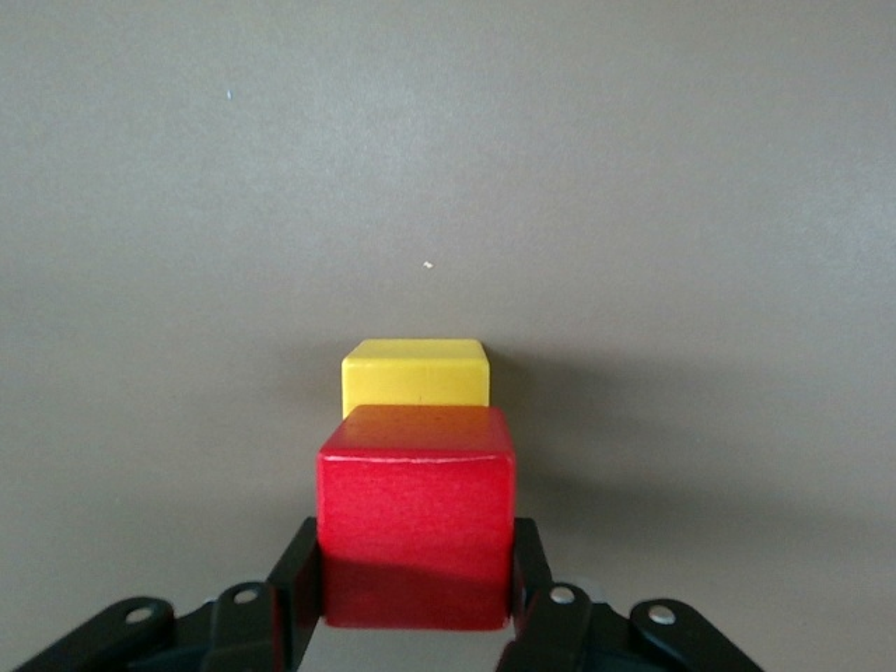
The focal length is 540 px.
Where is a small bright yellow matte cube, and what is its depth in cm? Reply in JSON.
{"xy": [415, 371], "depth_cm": 17.9}
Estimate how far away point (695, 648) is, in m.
0.096
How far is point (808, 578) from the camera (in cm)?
23.9
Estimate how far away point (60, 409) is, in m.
0.229
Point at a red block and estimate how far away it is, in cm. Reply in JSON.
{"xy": [415, 479], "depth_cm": 13.8}
